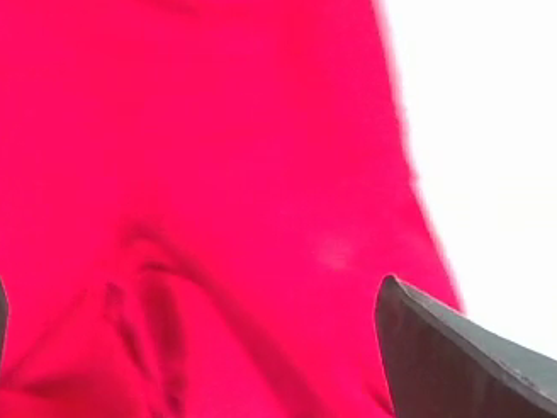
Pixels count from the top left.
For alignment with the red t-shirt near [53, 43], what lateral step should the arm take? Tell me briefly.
Just about 4.7cm to the left.

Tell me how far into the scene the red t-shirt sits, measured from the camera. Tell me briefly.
The depth is 23.1cm.

